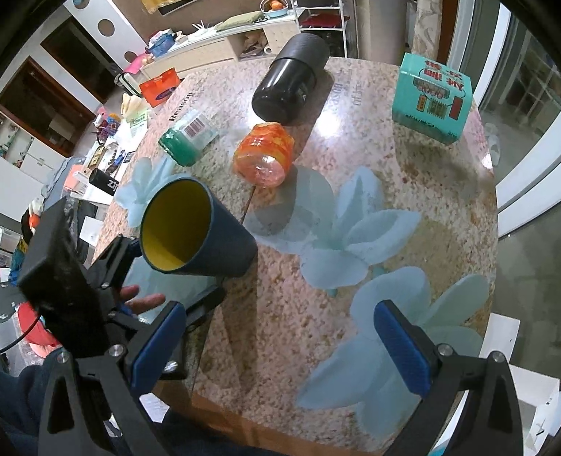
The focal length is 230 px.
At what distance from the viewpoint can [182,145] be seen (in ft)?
0.916

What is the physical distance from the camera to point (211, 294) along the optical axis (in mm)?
148

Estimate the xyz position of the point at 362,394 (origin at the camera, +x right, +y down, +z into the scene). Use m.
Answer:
(0.087, 0.174, 0.176)

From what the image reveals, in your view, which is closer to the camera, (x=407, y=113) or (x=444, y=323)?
(x=444, y=323)

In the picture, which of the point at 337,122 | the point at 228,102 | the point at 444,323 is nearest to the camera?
the point at 444,323

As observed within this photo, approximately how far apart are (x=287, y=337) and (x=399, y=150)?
26.1 centimetres

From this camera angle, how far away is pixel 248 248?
0.227 meters

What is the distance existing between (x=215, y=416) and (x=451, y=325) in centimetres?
30.3

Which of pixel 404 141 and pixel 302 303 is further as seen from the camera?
pixel 404 141

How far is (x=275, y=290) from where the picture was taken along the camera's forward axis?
23.6 cm

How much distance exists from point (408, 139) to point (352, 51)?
5.063ft

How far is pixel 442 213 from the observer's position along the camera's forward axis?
8.36 inches

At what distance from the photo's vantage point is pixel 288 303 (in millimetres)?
228

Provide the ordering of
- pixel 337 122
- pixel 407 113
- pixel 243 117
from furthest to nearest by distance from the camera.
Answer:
pixel 243 117 > pixel 337 122 > pixel 407 113

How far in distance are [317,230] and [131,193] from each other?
1.137ft

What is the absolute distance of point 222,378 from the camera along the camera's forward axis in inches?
8.54

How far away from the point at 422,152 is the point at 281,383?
331 mm

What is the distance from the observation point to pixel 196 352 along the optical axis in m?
0.234

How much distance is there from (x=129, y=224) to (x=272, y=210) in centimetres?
26.6

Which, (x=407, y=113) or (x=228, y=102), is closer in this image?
(x=407, y=113)

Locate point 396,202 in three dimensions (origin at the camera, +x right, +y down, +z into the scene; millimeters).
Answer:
(132, -30, 231)

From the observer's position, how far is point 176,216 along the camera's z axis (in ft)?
0.639

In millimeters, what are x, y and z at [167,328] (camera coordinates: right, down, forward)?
(-52, 45, 86)
